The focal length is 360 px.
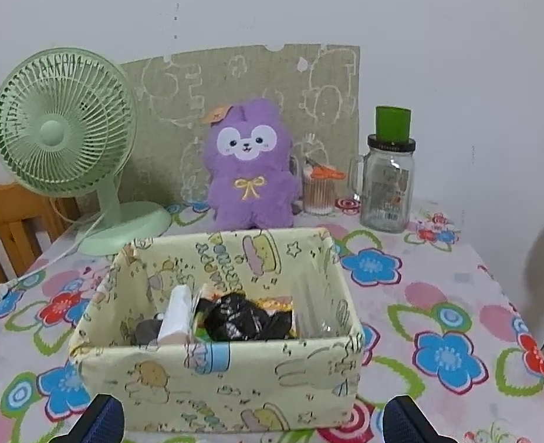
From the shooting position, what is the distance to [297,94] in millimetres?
593

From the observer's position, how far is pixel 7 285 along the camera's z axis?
438 mm

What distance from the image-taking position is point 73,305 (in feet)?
1.328

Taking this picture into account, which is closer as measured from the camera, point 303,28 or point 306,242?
point 306,242

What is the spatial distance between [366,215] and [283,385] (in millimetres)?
373

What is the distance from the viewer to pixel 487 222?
666 millimetres

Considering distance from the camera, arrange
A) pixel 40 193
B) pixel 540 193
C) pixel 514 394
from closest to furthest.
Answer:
pixel 514 394 → pixel 40 193 → pixel 540 193

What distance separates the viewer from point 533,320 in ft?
2.505

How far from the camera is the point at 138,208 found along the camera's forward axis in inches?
24.25

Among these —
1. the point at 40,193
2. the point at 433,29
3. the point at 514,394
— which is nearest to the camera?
the point at 514,394

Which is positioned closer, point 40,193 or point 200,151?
point 40,193

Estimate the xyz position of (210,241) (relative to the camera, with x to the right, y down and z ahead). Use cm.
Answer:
(-5.6, 1.8, 33.2)

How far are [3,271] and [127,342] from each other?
742 mm

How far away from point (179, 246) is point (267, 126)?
0.968ft

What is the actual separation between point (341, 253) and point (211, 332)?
10.13 inches

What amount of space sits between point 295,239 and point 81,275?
327 mm

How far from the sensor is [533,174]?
0.613 metres

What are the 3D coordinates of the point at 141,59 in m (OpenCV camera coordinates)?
(-0.220, -0.297, 0.567)

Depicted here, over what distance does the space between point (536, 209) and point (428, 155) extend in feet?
0.986

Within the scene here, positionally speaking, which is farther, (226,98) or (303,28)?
(226,98)

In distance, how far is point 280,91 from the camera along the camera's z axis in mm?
592

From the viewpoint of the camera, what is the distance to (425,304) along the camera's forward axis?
37.6 cm

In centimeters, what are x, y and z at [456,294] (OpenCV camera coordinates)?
(22.4, 7.8, 39.0)
